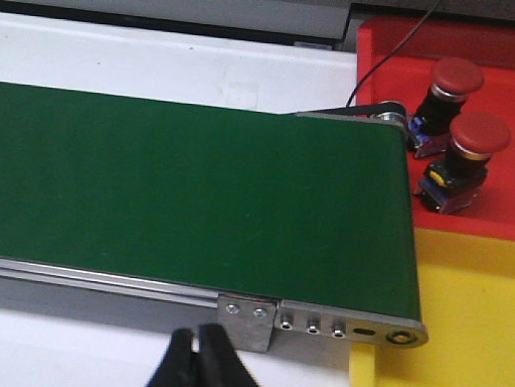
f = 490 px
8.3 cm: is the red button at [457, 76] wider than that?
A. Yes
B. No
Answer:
B.
